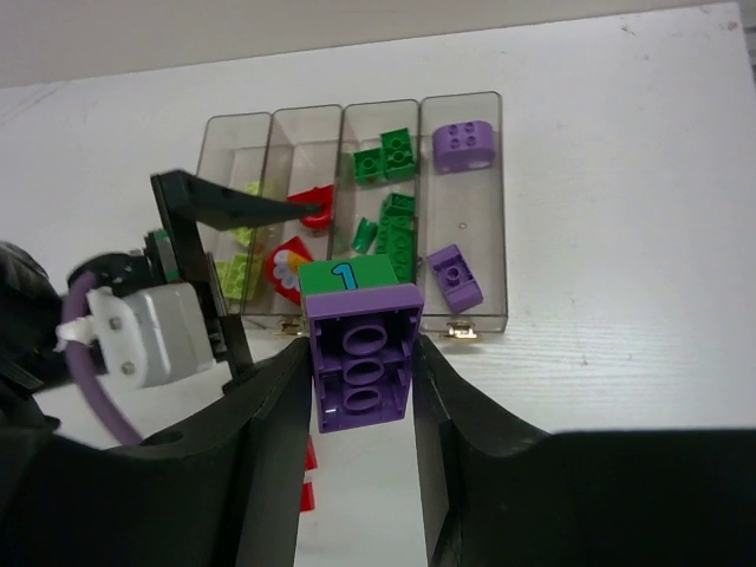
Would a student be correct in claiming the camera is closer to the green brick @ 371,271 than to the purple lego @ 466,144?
yes
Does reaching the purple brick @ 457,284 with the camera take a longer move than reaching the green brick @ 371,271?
yes
